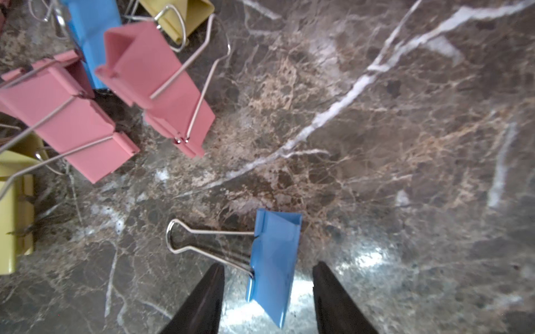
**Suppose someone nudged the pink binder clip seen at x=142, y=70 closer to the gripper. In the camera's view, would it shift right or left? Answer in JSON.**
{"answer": "right"}

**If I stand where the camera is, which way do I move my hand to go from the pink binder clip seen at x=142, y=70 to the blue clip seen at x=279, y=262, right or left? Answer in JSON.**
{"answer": "right"}

